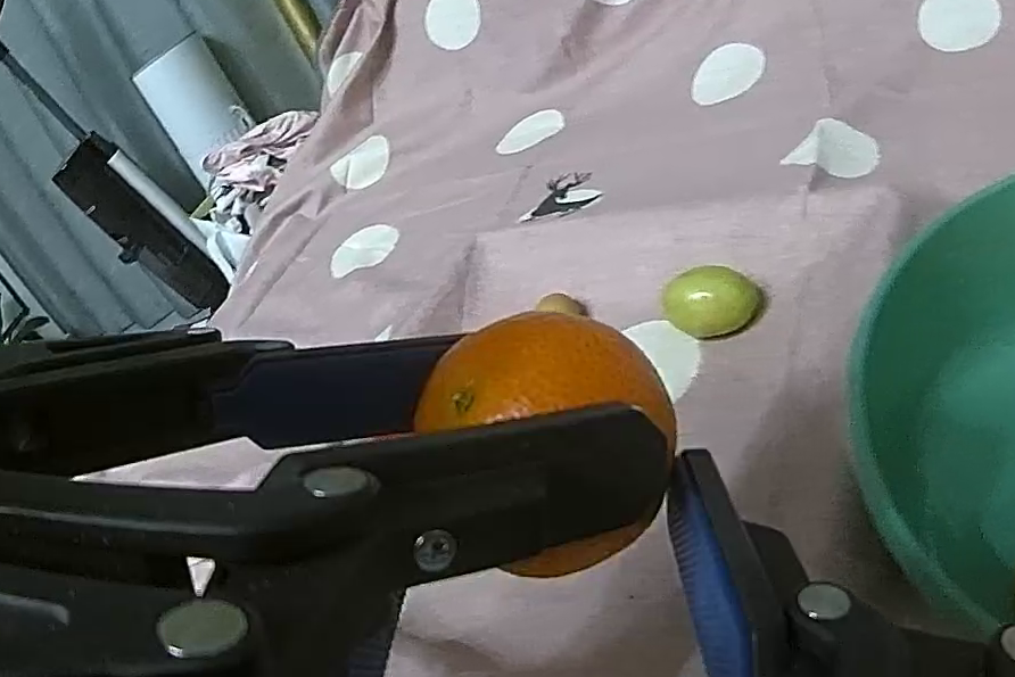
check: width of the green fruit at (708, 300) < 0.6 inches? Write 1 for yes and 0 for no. 0
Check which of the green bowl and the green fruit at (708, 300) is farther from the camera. the green fruit
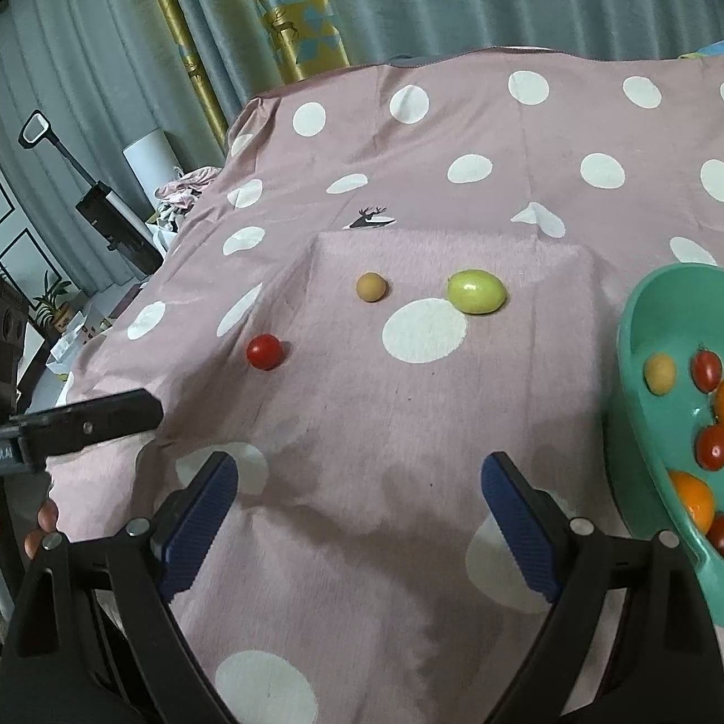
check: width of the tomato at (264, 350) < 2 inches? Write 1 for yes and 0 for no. 1
